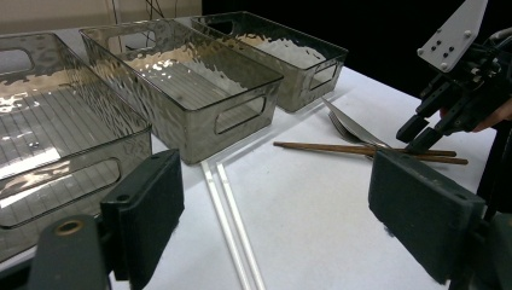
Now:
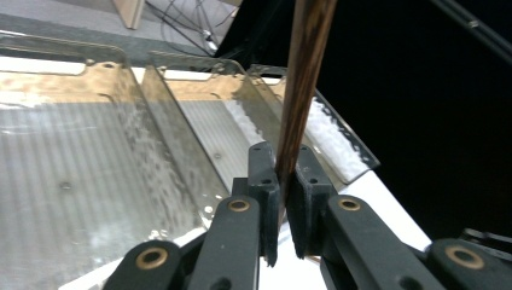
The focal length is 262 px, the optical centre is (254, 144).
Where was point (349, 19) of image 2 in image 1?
out of view
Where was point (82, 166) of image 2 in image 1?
[49, 130]
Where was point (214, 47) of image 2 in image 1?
hidden
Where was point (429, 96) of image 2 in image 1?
out of view
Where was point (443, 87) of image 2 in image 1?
out of view
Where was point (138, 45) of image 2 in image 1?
hidden
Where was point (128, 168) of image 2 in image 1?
[91, 123]
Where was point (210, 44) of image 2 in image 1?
hidden
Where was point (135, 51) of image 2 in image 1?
hidden
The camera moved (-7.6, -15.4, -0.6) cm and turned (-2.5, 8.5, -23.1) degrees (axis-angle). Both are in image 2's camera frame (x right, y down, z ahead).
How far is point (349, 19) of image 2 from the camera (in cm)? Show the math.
Same point in image 1: out of view, so can't triangulate
Estimated depth ≈ 109.8 cm
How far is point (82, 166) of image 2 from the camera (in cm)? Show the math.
Same point in image 1: (49, 130)
Lens distortion: small
Corrected for the turn = (49, 130) rotated by (2.5, -8.5, 23.1) degrees = (5, 16)
Parallax in y = 16 - 166 = -150 px
Pixels from centre = 16 - 144 = -128 px
Depth = (focal length × move down - pixels from centre × move ahead) / parallax = (262 × (-15.4) - (-128) × (-0.6)) / (-150) = (-4034.8 - 76.8) / (-150) = -4111.6 / (-150) = 27.4 cm
